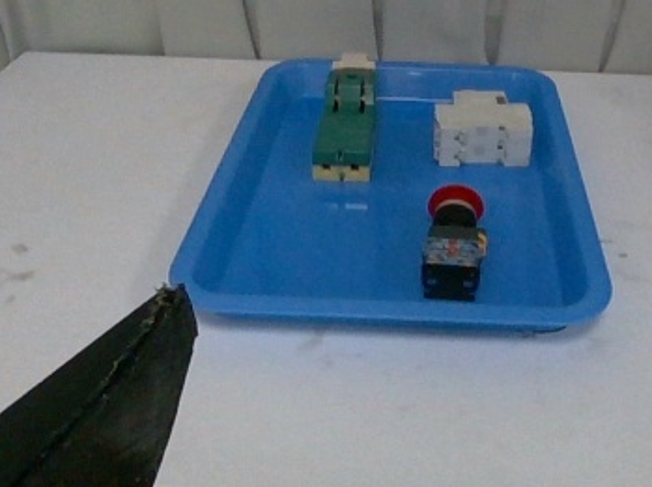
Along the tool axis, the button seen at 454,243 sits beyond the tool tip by 29.1 centimeters.
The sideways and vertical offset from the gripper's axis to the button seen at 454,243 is 1.6 centimeters right and 21.7 centimeters down.
